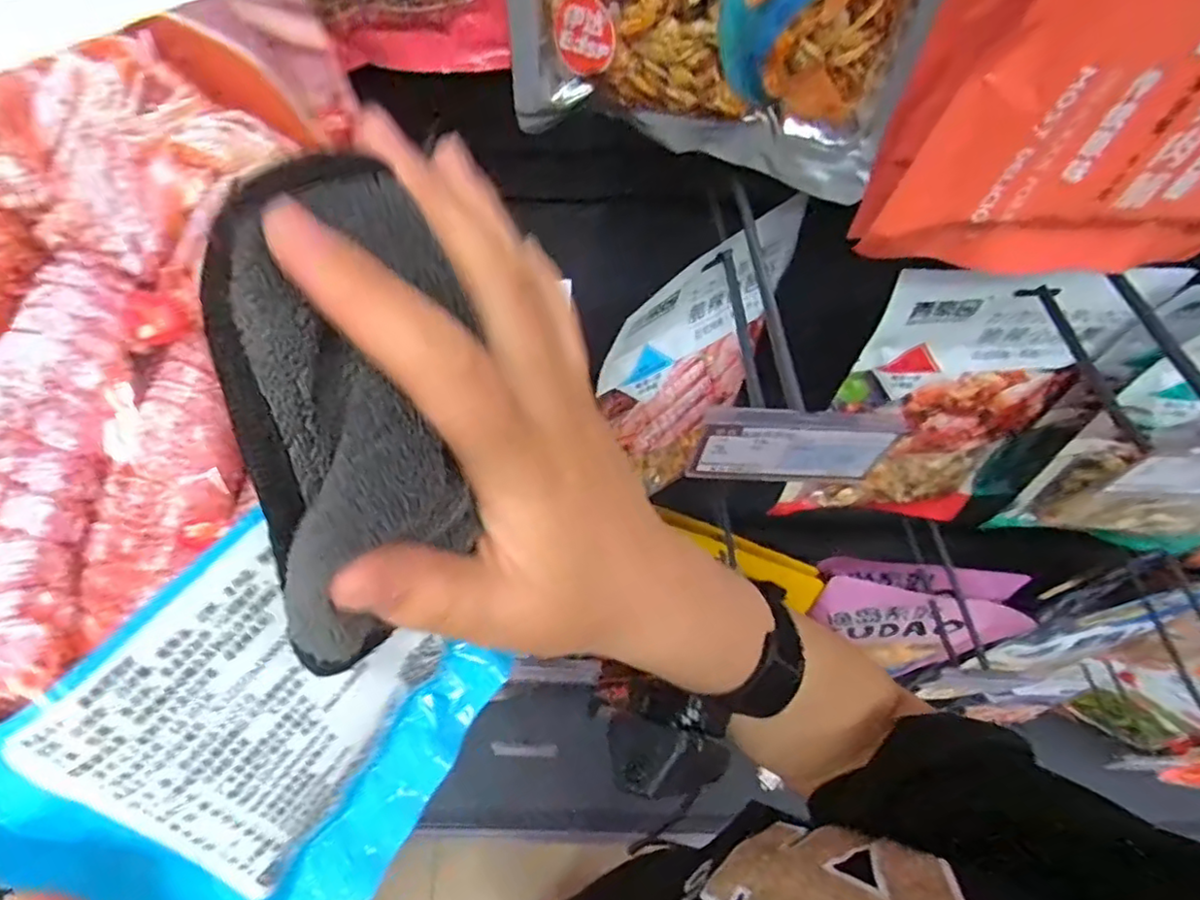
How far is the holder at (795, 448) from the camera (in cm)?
27.0
